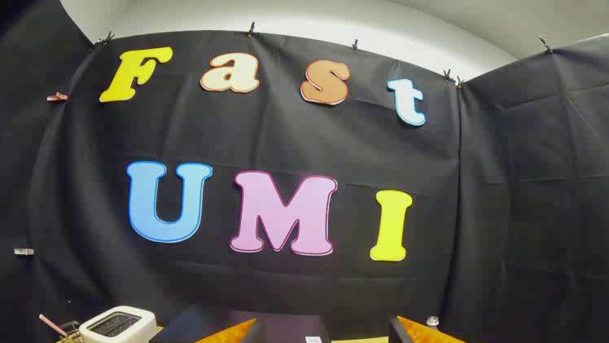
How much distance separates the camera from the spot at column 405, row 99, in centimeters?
113.8 cm
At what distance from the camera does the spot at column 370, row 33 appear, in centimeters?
128.8 cm
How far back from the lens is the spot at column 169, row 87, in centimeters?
92.3 cm
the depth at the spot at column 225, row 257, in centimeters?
80.8 cm
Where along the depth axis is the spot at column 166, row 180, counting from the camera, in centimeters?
83.2 cm
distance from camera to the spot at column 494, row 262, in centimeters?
84.7 cm
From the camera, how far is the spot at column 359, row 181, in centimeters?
98.5 cm
